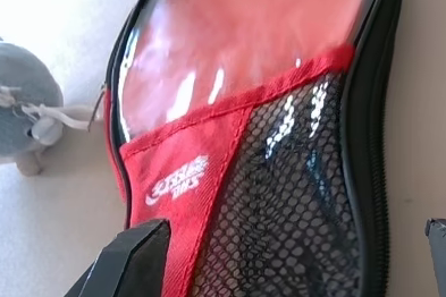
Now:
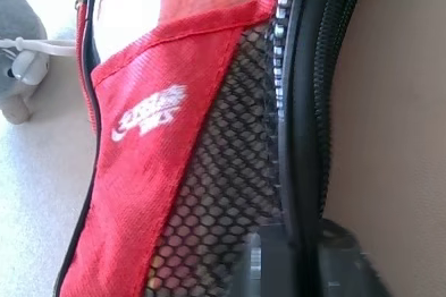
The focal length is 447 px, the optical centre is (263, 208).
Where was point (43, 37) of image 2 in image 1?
[61, 105]
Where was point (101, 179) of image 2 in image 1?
hidden
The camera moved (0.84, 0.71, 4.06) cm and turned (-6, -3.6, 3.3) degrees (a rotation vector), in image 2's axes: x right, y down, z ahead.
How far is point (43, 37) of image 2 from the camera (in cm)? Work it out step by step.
Same point in image 1: (61, 105)
Lens distortion: small
Corrected for the turn = (61, 105) rotated by (6, 3.6, -3.3) degrees = (82, 69)
Parallax in x = 82 - 43 = 39 px
Pixels from centre = 82 - 263 = -181 px
Depth = (focal length * move right - pixels from centre * move ahead) / parallax = (447 * 0.84 - (-181) * 4.06) / 39 = (375.48 - (-734.86)) / 39 = 1110.34 / 39 = 28.5 cm
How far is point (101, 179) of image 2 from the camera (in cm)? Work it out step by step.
Same point in image 1: hidden, so can't triangulate
Depth: about 16.8 cm
